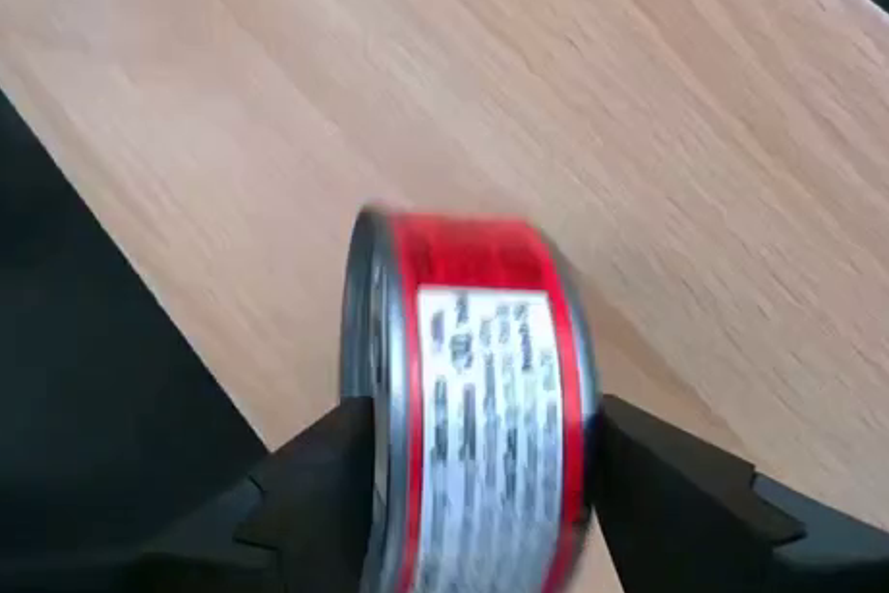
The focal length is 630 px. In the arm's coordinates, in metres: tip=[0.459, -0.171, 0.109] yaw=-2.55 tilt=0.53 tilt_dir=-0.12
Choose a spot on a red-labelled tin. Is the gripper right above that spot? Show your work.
Red-labelled tin: pixel (476, 420)
Spot straight below the gripper: (489, 422)
Gap right in the picture ≈ 0.003 m
Gap up in the picture ≈ 0.003 m
Picture right, in the arm's axes = (cos(yaw), sin(yaw)) = (cos(-2.55), sin(-2.55)) = (-0.830, -0.558)
Picture up, in the arm's axes = (-sin(yaw), cos(yaw)) = (0.558, -0.830)
Move = gap right × picture right + gap up × picture up = 0.003 × (-0.830, -0.558) + 0.003 × (0.558, -0.830) = (-0.001, -0.004) m
New position = tip + move = (0.459, -0.171) + (-0.001, -0.004) = (0.458, -0.175) m
Distance to move = √((-0.001)² + (-0.004)²) = 0.004 m
Lined up (within 0.02 m)? 0.004 < 0.02, so yes
